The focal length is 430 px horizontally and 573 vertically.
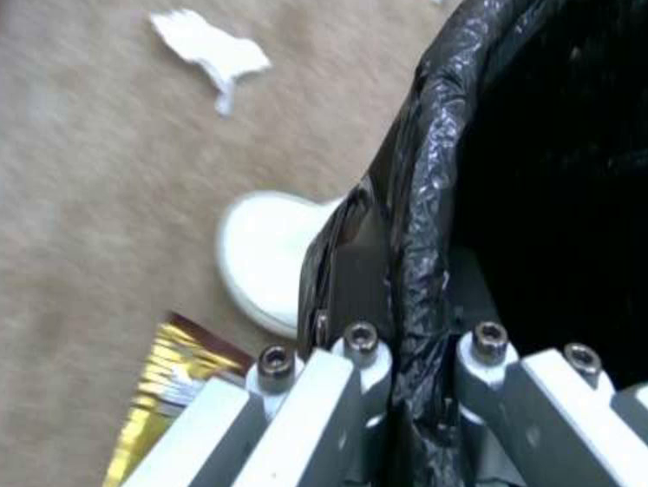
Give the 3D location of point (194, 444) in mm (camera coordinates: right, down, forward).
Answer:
(-21, 25, 73)

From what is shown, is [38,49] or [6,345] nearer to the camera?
[6,345]

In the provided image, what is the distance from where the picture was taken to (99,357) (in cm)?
33.8

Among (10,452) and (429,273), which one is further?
(10,452)

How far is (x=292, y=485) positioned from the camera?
0.06 metres

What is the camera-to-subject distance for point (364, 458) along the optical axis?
0.09m

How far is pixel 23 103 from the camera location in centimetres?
39.7

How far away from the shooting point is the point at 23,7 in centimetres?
43.5

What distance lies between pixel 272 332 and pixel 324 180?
0.15 meters

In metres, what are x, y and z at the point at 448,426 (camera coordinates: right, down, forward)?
(0.026, 0.029, 0.087)

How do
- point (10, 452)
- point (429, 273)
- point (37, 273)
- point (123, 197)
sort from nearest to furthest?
point (429, 273) → point (10, 452) → point (37, 273) → point (123, 197)

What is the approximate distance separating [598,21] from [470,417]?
0.12 meters

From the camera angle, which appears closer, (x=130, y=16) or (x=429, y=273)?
(x=429, y=273)

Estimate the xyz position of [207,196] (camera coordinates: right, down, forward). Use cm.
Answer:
(-11.2, -3.5, 42.3)

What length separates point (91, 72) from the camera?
433 millimetres

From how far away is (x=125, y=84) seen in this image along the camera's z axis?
1.447 ft

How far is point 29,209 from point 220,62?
8.57 inches

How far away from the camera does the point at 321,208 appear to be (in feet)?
1.38

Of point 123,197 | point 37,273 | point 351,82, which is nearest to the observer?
point 37,273

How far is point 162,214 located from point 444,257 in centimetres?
35.2

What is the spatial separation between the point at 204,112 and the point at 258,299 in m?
0.18

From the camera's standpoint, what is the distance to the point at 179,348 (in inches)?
13.61

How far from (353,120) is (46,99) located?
32.0 cm
